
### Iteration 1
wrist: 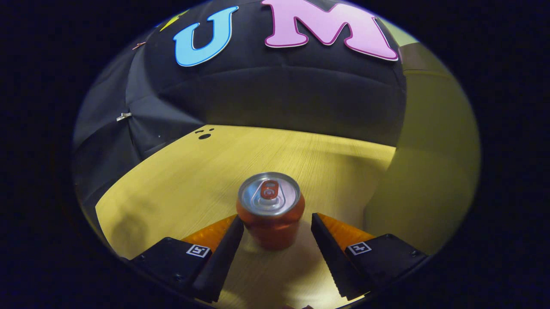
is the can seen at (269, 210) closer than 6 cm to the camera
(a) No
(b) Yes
a
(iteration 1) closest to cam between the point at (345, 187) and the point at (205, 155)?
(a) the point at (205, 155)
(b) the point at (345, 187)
b

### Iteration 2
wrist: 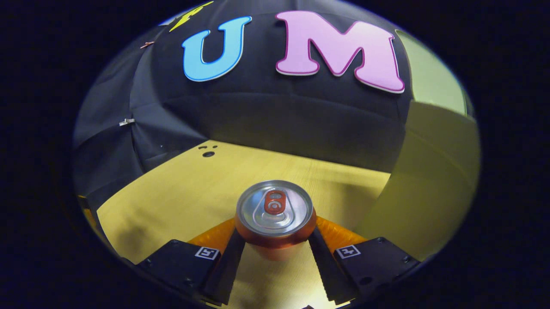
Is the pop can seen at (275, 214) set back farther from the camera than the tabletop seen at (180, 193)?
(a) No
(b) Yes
a
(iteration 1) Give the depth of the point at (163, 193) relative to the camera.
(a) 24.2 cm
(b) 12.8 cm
a

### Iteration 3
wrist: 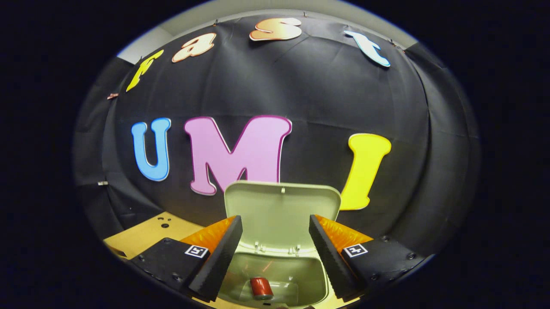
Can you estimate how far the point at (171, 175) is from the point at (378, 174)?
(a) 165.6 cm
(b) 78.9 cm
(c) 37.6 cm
b
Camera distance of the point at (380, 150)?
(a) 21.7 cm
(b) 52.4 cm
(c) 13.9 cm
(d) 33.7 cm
d
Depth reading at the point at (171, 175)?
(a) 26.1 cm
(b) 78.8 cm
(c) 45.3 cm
c
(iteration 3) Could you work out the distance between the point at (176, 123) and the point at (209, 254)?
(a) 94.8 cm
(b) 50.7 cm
b
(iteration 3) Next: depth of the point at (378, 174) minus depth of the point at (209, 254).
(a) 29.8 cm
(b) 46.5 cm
a

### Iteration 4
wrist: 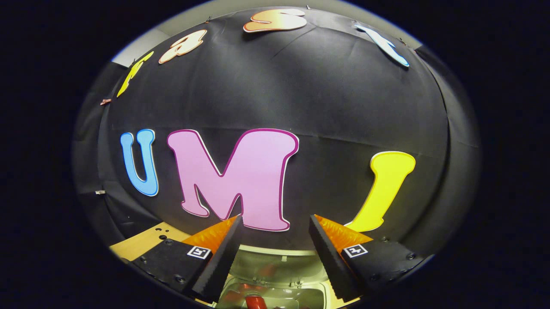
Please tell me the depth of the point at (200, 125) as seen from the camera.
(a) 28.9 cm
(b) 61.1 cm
a
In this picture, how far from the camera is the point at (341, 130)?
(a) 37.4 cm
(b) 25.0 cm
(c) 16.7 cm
b
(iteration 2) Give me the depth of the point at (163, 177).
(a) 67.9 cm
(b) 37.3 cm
b
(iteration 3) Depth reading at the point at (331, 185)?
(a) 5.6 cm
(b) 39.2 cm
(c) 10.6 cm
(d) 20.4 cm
b
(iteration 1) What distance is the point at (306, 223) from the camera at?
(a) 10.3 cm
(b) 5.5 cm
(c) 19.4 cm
c
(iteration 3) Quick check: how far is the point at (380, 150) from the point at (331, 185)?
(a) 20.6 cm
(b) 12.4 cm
a
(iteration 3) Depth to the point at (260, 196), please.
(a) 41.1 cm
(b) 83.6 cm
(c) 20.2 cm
c
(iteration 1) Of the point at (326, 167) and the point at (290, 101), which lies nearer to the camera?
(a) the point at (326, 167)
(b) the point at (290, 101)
a
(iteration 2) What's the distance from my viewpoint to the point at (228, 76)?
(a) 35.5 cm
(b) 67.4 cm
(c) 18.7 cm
a
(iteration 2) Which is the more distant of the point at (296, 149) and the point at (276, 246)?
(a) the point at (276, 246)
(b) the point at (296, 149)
b
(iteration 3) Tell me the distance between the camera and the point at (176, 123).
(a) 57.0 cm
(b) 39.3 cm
b
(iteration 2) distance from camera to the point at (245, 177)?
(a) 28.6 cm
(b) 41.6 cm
b
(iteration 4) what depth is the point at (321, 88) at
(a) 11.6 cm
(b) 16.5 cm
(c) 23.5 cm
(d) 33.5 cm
c
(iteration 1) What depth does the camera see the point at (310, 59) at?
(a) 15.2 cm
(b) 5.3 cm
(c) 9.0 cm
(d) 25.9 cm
d
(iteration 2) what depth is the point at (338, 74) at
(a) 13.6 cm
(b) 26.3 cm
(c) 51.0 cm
b
